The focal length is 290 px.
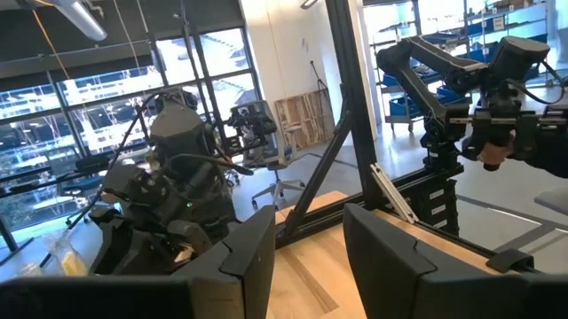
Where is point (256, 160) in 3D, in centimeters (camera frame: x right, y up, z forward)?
(-31.0, 1.6, 299.8)

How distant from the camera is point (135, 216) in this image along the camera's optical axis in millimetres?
329

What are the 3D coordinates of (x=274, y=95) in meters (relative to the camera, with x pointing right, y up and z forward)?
(-0.171, 1.025, 4.388)

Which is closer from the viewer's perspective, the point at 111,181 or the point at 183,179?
the point at 111,181

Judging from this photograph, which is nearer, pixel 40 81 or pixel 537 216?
pixel 537 216

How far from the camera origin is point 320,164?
0.614 metres

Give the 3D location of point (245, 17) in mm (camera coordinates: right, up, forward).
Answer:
(-585, 2100, 4131)

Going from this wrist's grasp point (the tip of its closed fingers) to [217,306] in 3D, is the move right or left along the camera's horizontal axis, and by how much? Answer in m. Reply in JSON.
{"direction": "left", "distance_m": 0.020}

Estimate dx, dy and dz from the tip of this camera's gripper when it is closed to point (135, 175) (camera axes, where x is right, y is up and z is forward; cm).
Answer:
(-17.3, 0.5, 19.9)

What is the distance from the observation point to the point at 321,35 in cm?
435.2

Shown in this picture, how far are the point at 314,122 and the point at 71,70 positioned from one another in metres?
3.379

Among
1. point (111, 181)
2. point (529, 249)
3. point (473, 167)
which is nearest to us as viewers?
point (111, 181)

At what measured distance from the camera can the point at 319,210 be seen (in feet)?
2.219

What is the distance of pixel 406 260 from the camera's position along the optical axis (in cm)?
6.4

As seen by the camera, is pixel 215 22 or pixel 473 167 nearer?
pixel 473 167

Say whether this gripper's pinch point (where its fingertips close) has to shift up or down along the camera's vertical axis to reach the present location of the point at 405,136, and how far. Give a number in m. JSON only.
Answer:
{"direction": "up", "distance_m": 0.383}

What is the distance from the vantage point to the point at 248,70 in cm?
427.5

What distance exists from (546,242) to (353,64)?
177.0 cm

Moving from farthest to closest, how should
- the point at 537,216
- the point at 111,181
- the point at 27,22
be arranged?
1. the point at 27,22
2. the point at 537,216
3. the point at 111,181

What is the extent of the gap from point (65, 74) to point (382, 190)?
4414 mm

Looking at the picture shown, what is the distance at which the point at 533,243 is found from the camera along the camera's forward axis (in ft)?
5.258

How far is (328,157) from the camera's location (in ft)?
2.006

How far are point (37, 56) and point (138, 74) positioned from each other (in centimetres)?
116.4

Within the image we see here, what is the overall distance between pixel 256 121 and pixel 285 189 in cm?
149.6

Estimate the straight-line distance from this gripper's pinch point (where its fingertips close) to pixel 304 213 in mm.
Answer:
509

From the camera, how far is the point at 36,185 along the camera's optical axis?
3.638 metres

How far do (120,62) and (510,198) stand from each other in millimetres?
4466
